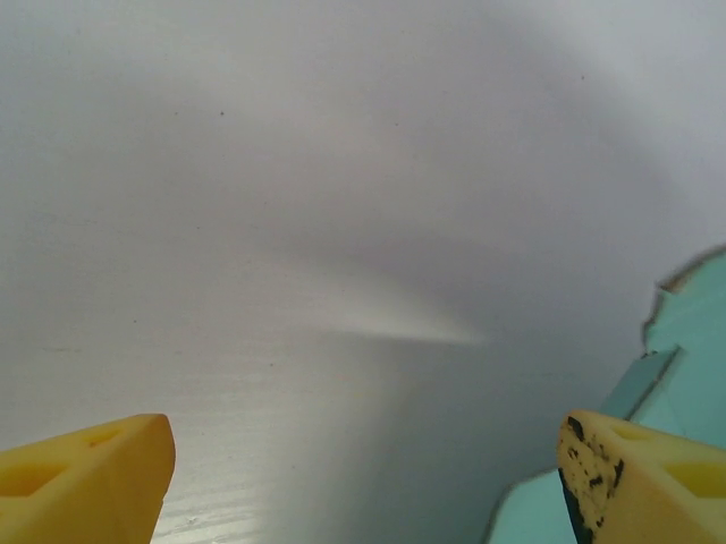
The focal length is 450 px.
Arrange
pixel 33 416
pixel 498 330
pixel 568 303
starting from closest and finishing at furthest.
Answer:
pixel 33 416 → pixel 498 330 → pixel 568 303

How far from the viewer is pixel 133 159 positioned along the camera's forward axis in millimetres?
127

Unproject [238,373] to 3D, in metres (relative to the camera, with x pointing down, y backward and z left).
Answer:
(0.032, -0.140, 0.038)

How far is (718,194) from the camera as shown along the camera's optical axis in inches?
13.60

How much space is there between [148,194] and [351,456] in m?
0.111

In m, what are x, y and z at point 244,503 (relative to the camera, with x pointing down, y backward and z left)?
(0.073, -0.139, 0.036)

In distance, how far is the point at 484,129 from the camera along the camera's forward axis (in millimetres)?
207

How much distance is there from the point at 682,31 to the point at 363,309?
13.50 inches

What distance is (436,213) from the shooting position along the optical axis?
18.8 centimetres

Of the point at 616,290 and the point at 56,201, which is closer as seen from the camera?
the point at 56,201

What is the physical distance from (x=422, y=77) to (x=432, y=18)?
2.9 cm

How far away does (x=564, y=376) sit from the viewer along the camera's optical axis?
0.230m

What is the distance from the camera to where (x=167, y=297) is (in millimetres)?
130

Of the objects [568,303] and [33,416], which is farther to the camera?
[568,303]

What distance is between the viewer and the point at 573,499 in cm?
9.0

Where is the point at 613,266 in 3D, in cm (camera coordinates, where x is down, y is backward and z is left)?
(-0.3, -26.0, -14.9)

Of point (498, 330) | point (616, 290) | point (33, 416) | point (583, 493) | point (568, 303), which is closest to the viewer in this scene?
point (583, 493)

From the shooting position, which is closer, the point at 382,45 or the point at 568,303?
the point at 382,45

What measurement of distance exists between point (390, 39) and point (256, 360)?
0.448 ft

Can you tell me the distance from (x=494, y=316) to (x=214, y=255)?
5.03 inches

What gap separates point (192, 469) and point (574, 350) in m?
0.195

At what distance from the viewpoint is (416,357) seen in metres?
0.178

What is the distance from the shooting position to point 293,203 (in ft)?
0.503
